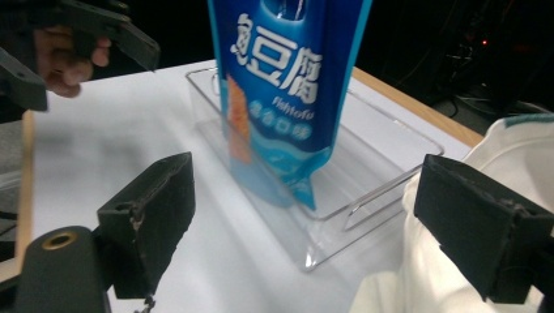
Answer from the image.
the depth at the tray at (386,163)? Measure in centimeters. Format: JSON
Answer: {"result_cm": 35.7}
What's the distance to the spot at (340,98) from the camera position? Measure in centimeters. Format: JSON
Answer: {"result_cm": 19.4}
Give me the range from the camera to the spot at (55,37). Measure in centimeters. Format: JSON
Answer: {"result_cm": 25.0}
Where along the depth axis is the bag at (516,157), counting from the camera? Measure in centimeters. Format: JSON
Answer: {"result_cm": 18.9}
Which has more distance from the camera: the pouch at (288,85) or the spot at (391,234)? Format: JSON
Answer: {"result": "spot at (391,234)"}
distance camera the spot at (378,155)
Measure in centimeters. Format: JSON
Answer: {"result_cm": 36.8}
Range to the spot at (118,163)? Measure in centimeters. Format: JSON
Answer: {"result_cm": 33.3}
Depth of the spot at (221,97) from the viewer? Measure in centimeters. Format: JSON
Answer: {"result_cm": 30.4}
